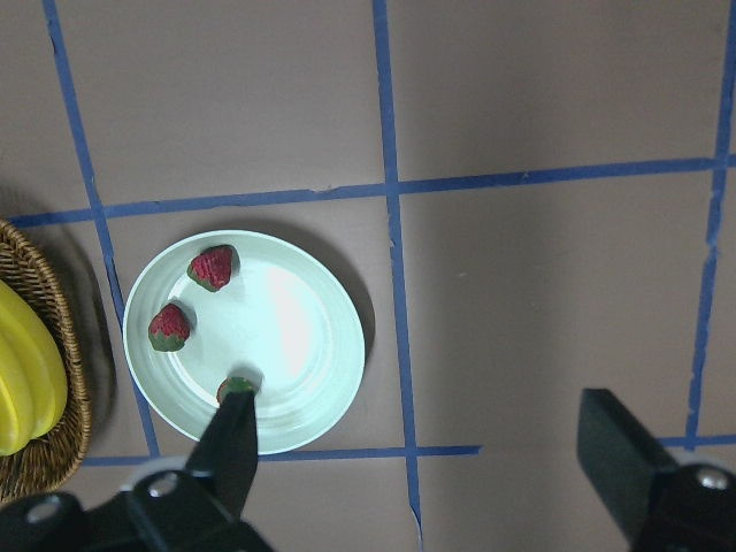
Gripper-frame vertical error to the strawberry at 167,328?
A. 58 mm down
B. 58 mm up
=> A.
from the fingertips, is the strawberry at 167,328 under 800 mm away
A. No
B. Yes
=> B.
